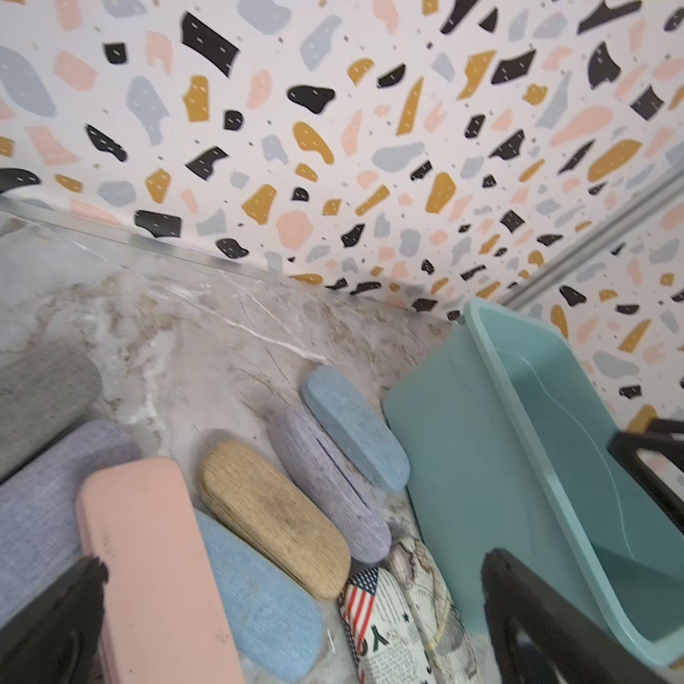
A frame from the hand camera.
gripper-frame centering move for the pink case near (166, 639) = left 7 centimeters; down 15 centimeters
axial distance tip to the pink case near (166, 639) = 7 centimeters
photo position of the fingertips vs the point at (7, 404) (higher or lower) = lower
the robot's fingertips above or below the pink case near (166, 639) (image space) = above
